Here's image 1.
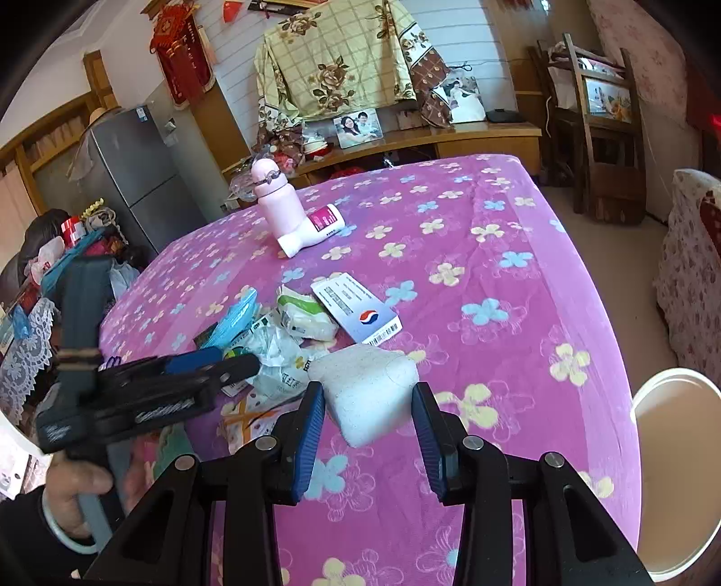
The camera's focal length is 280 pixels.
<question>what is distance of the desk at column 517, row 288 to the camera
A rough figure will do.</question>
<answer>250mm.</answer>
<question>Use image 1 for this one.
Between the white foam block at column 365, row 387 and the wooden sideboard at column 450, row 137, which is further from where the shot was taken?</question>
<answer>The wooden sideboard.</answer>
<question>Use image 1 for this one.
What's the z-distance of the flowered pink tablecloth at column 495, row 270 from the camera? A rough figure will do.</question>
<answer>278mm.</answer>
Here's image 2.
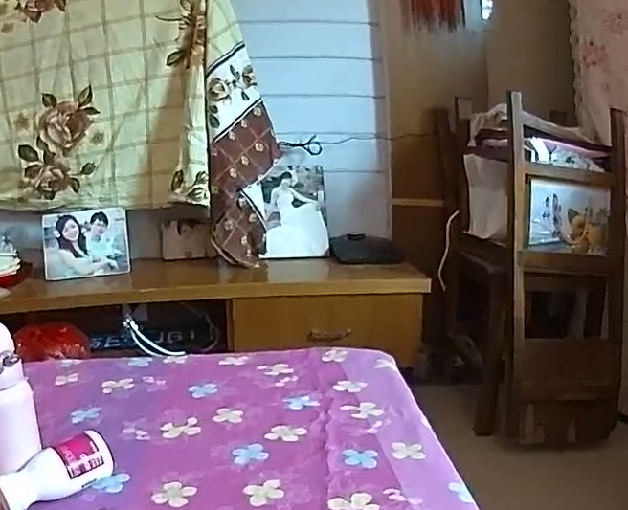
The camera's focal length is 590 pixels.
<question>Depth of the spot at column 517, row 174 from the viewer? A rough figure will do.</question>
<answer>1430mm.</answer>
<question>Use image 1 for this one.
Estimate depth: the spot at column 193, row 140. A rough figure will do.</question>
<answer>1551mm.</answer>
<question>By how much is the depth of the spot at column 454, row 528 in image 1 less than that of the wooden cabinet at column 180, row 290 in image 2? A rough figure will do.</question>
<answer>1387mm.</answer>
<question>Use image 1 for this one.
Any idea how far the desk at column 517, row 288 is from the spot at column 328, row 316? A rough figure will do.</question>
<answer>199mm.</answer>
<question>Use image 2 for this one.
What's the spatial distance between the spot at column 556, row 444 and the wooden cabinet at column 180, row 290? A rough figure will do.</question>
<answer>1110mm.</answer>
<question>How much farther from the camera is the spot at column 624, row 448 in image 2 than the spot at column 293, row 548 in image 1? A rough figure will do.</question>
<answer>1326mm.</answer>
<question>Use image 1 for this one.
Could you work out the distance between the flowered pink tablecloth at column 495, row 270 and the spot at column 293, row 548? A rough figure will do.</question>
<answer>323mm.</answer>
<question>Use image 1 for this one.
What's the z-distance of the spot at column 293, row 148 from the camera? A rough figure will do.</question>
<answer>1332mm.</answer>
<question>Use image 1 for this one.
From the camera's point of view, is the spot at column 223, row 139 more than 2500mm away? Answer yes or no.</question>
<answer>No.</answer>
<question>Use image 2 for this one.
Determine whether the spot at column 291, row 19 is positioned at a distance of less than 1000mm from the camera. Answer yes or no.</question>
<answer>No.</answer>
